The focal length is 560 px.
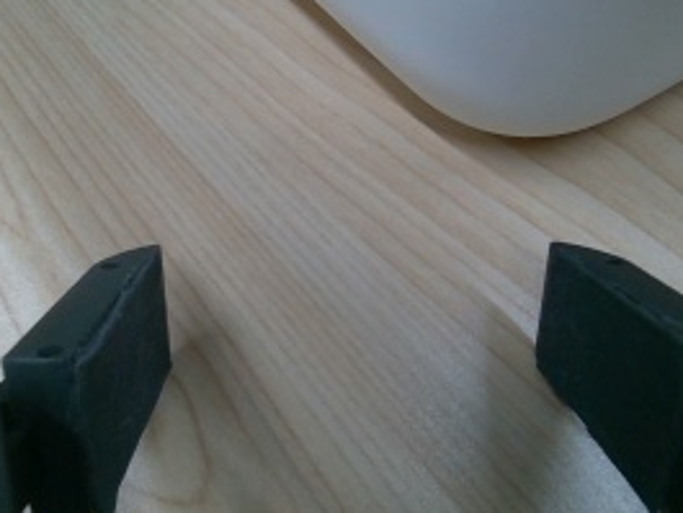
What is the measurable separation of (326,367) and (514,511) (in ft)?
0.129

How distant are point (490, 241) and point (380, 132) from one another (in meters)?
0.037

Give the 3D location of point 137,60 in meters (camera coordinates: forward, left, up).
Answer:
(0.141, 0.053, 0.051)

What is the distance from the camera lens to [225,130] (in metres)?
0.131

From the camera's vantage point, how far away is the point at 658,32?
0.369 ft

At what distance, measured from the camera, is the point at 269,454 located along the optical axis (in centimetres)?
9.7

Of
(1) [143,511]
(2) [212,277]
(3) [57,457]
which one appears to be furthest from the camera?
(2) [212,277]

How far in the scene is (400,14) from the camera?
117mm

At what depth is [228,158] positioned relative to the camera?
0.417 ft

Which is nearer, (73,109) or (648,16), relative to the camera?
(648,16)

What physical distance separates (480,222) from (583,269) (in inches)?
1.66

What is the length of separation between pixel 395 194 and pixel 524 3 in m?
0.045

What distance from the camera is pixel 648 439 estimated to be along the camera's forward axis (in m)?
0.070

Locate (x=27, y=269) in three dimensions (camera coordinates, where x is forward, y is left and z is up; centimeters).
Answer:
(11.1, 6.5, -0.3)

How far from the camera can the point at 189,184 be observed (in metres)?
0.123

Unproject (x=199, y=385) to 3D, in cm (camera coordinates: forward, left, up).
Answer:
(10.2, 2.6, -2.4)

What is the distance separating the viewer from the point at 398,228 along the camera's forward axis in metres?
0.121

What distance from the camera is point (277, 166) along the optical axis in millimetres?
127

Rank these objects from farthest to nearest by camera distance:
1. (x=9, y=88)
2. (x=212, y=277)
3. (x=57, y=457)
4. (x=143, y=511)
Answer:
(x=9, y=88) → (x=212, y=277) → (x=143, y=511) → (x=57, y=457)

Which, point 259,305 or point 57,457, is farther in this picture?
point 259,305

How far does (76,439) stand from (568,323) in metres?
0.068

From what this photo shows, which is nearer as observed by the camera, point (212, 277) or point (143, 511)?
point (143, 511)
